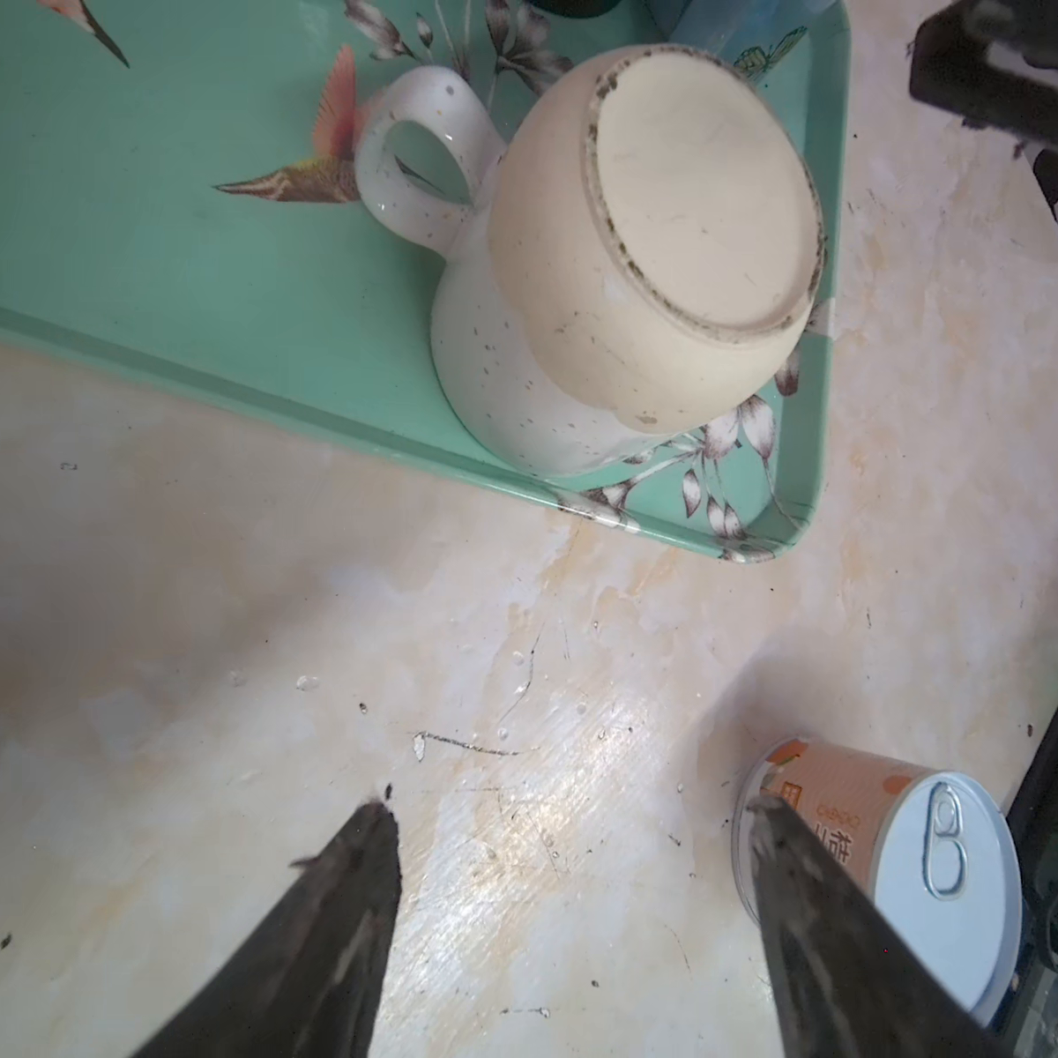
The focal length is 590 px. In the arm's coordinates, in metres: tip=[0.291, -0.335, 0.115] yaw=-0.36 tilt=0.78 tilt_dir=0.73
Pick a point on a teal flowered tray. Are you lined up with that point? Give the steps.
Teal flowered tray: at (120, 214)
Spot straight below the gripper: (423, 744)
Offset right in the picture: about -0.093 m
Offset up in the picture: about 0.140 m
Picture right, in the arm's axes = (cos(yaw), sin(yaw)) = (cos(-0.36), sin(-0.36)) = (0.936, -0.352)
Picture up, in the arm's axes = (-sin(yaw), cos(yaw)) = (0.352, 0.936)
Move = offset right * picture right + offset up * picture up = -0.093 * (0.936, -0.352) + 0.140 * (0.352, 0.936) = (-0.038, 0.164) m
New position = tip + move = (0.291, -0.335) + (-0.038, 0.164) = (0.253, -0.171) m
Distance to move = sqrt((-0.038)^2 + 0.164^2) = 0.168 m
Lined up (within 0.02 m)? 0.168 >= 0.02, so no
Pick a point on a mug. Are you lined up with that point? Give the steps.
Mug: at (631, 248)
Spot straight below the gripper: (423, 744)
Offset right in the picture: about 0.017 m
Offset up in the picture: about 0.106 m
Picture right, in the arm's axes = (cos(yaw), sin(yaw)) = (cos(-0.36), sin(-0.36)) = (0.936, -0.352)
Picture up, in the arm's axes = (-sin(yaw), cos(yaw)) = (0.352, 0.936)
Move = offset right * picture right + offset up * picture up = 0.017 * (0.936, -0.352) + 0.106 * (0.352, 0.936) = (0.053, 0.093) m
New position = tip + move = (0.291, -0.335) + (0.053, 0.093) = (0.344, -0.242) m
Distance to move = sqrt(0.053^2 + 0.093^2) = 0.107 m
Lined up (within 0.02 m)? 0.107 >= 0.02, so no
